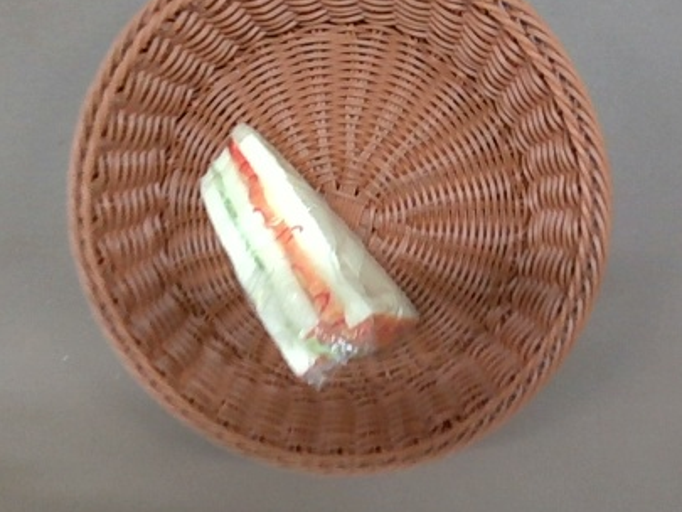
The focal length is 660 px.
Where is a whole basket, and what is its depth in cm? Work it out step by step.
Pixel: (421, 96)
Edges: (71, 197), (608, 197)
Apparent span = 608 − 71 = 537 px
Actual span ≈ 28.8 cm
Distance = focal length × actual span / apparent span = 660 × 28.8 / 537 = 35.4 cm
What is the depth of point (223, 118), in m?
0.379
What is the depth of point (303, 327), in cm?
29.5
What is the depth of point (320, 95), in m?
0.374
